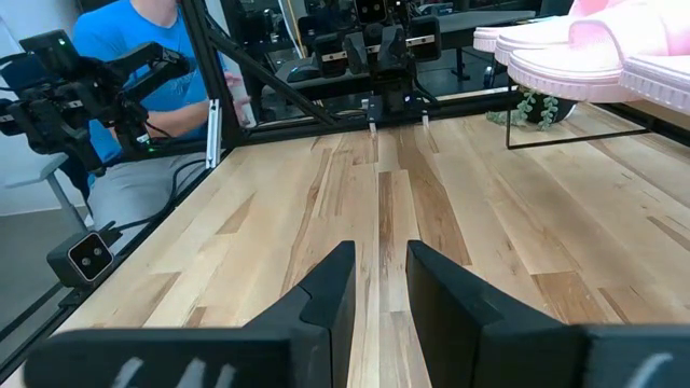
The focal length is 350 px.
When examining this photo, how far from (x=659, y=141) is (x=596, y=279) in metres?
0.331

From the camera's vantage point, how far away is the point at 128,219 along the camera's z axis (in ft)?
1.755

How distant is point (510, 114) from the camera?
0.618m

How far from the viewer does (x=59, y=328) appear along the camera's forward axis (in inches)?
13.39

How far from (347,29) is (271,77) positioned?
0.223m

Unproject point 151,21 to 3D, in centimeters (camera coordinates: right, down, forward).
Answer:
(-45.6, -39.3, 78.4)

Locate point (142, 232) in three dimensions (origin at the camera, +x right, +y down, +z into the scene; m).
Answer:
(-0.292, 0.053, 0.483)

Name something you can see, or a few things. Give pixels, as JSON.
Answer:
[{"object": "blue shirt", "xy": [109, 36]}]

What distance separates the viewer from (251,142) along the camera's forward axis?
0.774 meters

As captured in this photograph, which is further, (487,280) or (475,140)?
(475,140)

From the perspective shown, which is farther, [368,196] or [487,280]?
[368,196]

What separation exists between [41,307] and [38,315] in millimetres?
12

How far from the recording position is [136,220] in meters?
0.527

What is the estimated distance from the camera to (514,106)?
702 mm

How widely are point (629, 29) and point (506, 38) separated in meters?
0.157

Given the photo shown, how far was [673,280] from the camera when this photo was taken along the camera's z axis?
10.85 inches

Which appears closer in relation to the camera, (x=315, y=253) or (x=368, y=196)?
(x=315, y=253)

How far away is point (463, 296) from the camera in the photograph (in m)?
0.070
